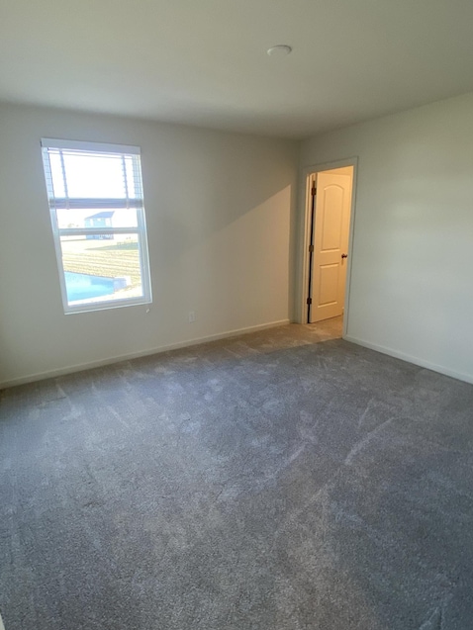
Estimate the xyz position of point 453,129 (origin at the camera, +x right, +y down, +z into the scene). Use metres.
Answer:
(1.88, -1.63, 3.02)

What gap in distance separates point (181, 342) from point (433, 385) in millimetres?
2641

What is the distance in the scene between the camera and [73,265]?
3.33 metres

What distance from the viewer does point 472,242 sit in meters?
3.06

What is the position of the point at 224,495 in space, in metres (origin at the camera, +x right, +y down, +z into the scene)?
(-0.08, 0.99, 1.93)

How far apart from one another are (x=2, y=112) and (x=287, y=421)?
11.3 feet

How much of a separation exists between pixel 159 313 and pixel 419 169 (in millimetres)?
3018

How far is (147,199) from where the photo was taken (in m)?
3.54

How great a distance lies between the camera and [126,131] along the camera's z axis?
3.30 m

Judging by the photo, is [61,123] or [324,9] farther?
[61,123]

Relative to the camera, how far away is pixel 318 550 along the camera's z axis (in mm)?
1621

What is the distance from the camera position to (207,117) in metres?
3.32

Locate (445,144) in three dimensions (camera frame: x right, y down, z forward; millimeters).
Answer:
(1851, -1521, 3088)

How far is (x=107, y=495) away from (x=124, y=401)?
1051 millimetres

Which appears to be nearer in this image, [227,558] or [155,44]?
[227,558]

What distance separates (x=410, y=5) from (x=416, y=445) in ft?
8.14

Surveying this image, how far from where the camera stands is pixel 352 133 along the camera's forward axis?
3.80 m

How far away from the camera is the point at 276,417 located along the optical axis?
2.67m

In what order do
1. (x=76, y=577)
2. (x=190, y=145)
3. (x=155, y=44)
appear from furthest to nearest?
(x=190, y=145) → (x=155, y=44) → (x=76, y=577)

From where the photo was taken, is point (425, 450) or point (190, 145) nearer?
point (425, 450)

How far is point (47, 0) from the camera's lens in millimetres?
1472

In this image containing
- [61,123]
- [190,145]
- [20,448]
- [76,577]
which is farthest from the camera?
[190,145]

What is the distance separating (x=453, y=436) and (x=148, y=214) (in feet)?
10.8
